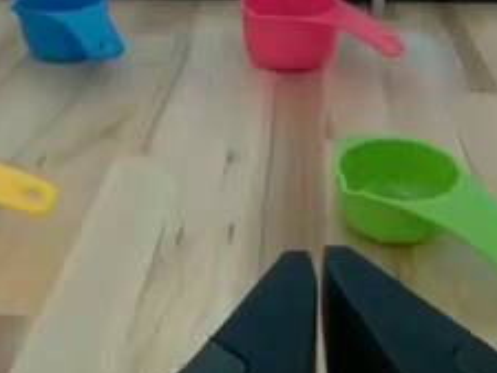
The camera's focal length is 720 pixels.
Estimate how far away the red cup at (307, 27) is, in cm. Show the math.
Physical span ≈ 10.9 cm
Endpoints: (243, 33), (375, 21)
Span in pixels = √((375 - 243)² + (33 - 21)²) = 133 px
Depth = focal length × physical span / span in pixels = 720 × 10.9 / 133 = 59.0 cm
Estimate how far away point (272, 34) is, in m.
0.562
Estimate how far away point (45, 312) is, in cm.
34.2
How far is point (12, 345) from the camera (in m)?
0.323
